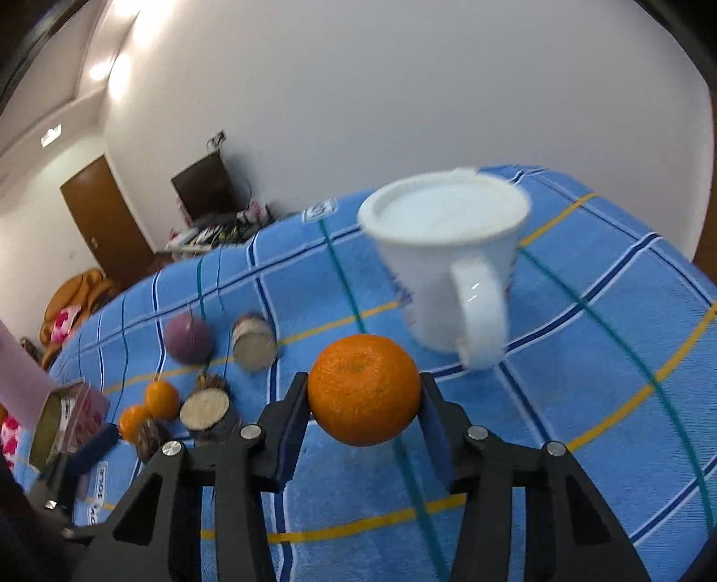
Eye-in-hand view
So how much further back is the point at column 308, row 118 than the white mug @ column 447, row 260, then? I need it in millimeters. Digits only. (Use "missing" if it's out of view.) -> 914
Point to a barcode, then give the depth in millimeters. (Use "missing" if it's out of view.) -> missing
